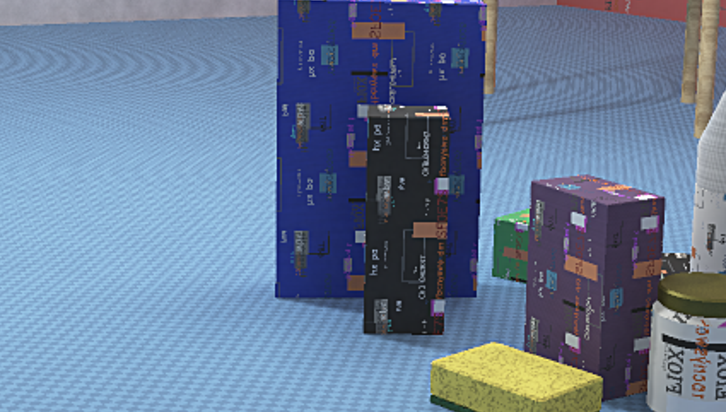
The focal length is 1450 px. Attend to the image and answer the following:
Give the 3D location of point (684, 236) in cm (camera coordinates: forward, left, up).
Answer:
(166.0, -37.3, -3.6)

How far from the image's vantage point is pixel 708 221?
120.1 cm

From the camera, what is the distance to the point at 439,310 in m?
1.289

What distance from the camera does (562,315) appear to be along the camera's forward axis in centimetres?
115.6

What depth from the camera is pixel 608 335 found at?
1.121 m

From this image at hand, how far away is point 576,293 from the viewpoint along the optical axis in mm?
1138

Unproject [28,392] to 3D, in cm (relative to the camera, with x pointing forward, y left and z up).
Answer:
(114.8, 25.6, -14.3)

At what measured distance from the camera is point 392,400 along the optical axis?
1133 millimetres

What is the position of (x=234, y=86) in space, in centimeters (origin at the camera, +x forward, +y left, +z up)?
(273.6, 23.8, 22.3)

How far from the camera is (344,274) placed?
1.397 metres

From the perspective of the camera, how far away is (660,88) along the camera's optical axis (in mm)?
2857

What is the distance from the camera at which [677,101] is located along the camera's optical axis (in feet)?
8.806
